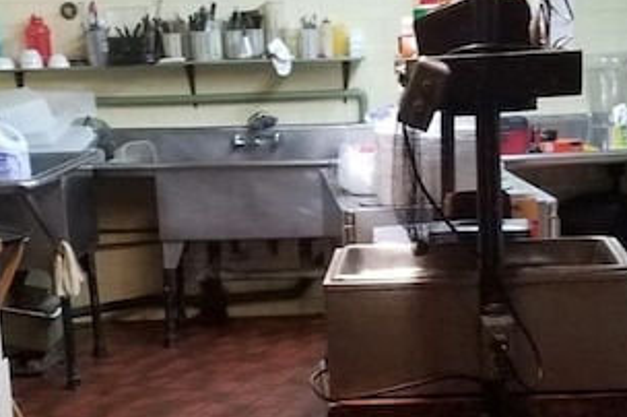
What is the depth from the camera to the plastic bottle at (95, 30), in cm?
550.0
